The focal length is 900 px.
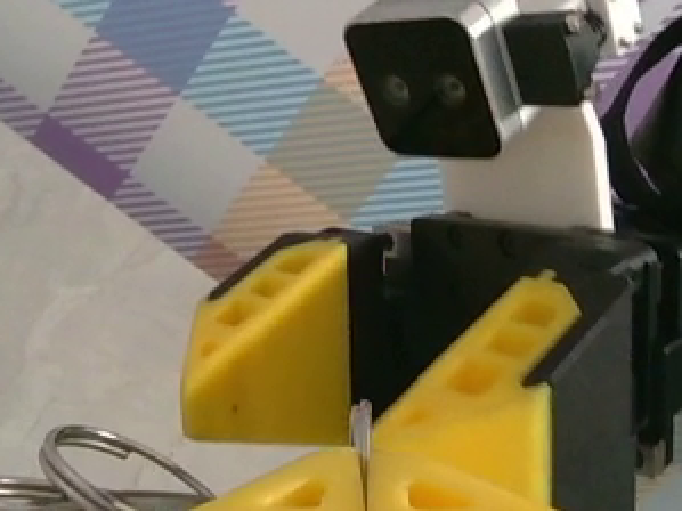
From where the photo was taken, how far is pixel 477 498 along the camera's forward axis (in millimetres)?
81

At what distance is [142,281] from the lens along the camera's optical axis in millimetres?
659

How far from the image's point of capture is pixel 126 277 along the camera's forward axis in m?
0.65

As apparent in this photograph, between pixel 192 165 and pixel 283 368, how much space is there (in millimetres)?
552

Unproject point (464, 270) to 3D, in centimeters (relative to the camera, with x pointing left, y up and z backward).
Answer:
(-3.3, -0.4, -23.9)

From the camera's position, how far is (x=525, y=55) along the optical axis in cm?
21.2

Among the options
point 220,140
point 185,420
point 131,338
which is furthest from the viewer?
point 220,140

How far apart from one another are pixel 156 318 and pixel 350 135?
21.1 cm

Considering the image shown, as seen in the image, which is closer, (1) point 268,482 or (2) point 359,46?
(1) point 268,482

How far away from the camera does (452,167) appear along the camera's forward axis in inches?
9.79

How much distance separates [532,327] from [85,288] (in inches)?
18.94

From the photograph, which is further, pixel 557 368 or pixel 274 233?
pixel 274 233

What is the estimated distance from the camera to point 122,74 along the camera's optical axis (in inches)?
29.05

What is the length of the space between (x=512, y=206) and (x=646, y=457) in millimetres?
71

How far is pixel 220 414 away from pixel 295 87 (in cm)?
52.6

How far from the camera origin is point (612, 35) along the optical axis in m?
0.22

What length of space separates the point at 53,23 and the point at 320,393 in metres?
0.59

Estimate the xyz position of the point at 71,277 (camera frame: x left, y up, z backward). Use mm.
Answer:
(183, -14, -617)

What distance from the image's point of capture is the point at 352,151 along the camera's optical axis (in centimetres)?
72.2

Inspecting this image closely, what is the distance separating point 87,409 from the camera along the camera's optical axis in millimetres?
544

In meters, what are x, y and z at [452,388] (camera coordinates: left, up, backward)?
(-0.022, -0.026, -0.178)

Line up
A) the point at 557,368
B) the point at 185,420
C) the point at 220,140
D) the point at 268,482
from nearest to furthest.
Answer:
1. the point at 268,482
2. the point at 557,368
3. the point at 185,420
4. the point at 220,140

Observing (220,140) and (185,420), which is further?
(220,140)
